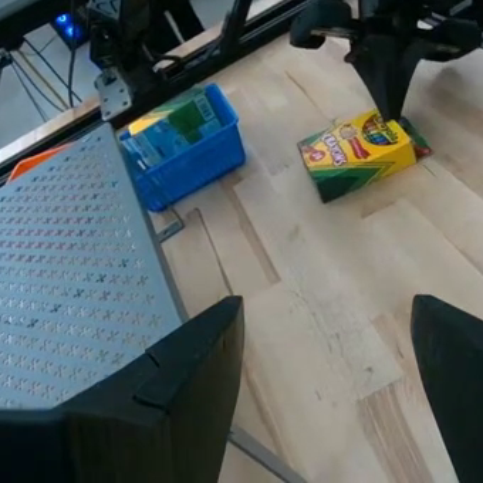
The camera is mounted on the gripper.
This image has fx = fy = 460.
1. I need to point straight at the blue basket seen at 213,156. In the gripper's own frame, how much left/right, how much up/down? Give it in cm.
9.3 cm to the left / 4.0 cm down
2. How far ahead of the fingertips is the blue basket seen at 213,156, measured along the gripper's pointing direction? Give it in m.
0.406 m
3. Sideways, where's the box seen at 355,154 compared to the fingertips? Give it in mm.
52 mm to the right
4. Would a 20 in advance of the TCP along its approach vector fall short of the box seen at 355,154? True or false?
False
